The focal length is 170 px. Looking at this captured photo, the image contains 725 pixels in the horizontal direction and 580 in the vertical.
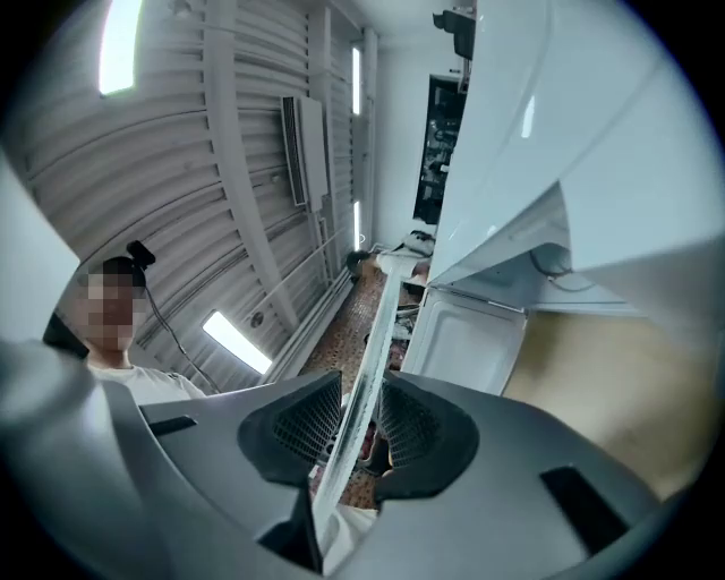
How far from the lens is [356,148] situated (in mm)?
3162

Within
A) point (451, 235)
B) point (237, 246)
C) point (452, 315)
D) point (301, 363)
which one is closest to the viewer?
point (451, 235)

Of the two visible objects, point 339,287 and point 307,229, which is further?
point 339,287

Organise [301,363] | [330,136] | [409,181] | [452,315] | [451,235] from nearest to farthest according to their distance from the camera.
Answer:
[451,235] → [452,315] → [330,136] → [301,363] → [409,181]

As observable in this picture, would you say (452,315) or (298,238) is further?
(298,238)

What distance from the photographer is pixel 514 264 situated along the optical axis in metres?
0.30

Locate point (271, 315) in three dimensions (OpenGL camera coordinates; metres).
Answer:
(-1.493, -0.464, -2.686)

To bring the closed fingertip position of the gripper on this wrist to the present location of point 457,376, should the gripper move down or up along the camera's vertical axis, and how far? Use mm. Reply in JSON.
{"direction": "down", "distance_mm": 157}

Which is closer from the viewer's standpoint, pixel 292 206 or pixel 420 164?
pixel 292 206

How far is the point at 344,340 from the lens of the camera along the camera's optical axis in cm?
346.0

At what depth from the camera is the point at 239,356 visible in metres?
1.48

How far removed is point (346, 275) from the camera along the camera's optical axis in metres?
4.28

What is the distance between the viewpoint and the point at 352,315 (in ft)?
12.73

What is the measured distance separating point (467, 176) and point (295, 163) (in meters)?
2.53

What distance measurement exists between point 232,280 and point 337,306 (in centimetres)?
237.8

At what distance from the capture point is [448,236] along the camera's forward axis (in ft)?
0.76

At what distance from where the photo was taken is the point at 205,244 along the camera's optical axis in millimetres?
1443

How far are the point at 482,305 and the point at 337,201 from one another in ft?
11.98

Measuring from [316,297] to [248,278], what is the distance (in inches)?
72.55

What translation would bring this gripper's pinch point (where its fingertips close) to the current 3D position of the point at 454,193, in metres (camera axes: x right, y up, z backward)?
(0.151, 0.197, -0.115)

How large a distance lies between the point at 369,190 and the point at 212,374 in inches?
179.01

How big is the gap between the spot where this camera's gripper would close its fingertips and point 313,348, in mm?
3422

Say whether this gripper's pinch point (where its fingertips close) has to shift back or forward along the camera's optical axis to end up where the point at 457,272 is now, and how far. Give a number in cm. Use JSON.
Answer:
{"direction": "forward", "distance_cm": 8.6}

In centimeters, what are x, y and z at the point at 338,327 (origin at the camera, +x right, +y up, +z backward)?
(-47.5, -87.6, -367.9)

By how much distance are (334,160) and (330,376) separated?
373.2 cm

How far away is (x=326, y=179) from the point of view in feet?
8.81

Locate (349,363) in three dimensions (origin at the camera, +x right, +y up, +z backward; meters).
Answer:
(-0.197, -1.434, -3.109)
